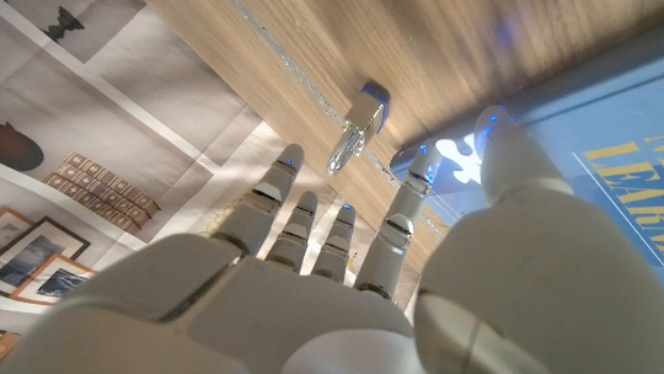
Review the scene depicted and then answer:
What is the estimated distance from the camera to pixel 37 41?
44.4 cm

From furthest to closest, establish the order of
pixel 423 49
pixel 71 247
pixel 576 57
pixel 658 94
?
pixel 71 247
pixel 423 49
pixel 576 57
pixel 658 94

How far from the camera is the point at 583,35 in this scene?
0.111 metres

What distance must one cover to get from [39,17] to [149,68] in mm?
125

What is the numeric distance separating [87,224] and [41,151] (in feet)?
0.360

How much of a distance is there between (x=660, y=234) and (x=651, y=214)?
16mm

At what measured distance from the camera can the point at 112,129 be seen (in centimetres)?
47.9

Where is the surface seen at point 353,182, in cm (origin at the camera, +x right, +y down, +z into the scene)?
(4.0, -0.6, 48.8)

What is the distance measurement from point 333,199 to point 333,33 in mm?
418

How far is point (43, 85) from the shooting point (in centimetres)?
44.7

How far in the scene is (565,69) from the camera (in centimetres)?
12.5

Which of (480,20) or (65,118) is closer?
(480,20)

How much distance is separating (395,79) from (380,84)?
0.019 m

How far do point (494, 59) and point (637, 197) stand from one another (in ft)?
0.315

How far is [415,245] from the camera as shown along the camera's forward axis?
21.59 inches

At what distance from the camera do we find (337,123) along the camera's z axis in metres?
0.344

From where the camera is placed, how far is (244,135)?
0.551 meters

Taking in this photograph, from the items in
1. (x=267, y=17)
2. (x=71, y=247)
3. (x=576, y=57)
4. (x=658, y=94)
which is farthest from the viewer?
(x=71, y=247)

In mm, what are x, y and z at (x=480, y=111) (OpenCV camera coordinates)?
(100, -47, 178)

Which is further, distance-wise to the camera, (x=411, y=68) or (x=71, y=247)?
(x=71, y=247)

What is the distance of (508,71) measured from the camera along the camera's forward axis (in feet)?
0.479

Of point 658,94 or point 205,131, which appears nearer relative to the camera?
point 658,94

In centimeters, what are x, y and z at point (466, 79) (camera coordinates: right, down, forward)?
(8.4, -6.2, 16.8)
